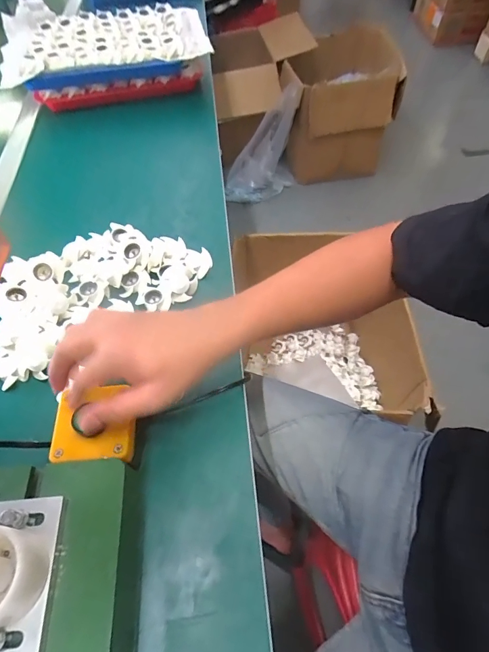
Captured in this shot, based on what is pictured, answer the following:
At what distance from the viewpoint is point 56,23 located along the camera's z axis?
2.620 feet

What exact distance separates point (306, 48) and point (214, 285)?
3.807 feet

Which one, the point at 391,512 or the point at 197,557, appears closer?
the point at 197,557

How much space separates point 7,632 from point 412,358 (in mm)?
866

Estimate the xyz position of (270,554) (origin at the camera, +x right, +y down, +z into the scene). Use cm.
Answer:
(5.9, 53.3, 93.1)

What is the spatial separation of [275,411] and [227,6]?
191.9 cm

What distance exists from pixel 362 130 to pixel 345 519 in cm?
149.7

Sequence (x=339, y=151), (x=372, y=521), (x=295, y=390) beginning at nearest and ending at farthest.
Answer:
(x=372, y=521) → (x=295, y=390) → (x=339, y=151)

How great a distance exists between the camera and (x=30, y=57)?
0.70 m

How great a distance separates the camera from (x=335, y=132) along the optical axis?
1495 mm

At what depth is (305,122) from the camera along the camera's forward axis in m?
1.43

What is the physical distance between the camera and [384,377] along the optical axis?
1.04 metres

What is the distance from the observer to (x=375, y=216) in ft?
6.22

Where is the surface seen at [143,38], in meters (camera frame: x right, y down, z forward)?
(-0.198, -0.561, 0.736)

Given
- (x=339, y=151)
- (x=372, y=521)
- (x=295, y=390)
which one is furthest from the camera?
(x=339, y=151)

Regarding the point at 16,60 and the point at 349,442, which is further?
the point at 16,60

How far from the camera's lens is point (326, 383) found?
1.08 metres

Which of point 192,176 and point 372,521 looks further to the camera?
point 192,176

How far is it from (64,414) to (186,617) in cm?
19.3

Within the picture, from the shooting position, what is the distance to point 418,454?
50.1cm

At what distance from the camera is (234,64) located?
172.8 cm

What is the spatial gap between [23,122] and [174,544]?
2.723 feet

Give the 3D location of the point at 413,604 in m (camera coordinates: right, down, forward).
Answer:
(0.167, 0.275, 0.399)
